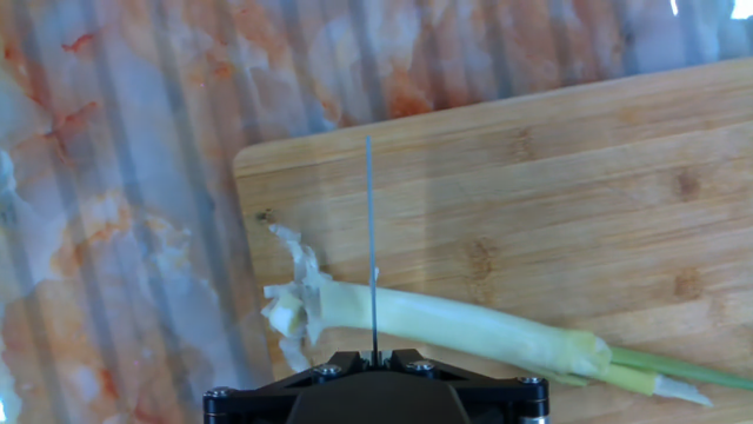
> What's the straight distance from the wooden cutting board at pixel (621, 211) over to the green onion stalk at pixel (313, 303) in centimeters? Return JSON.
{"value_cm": 19.2}
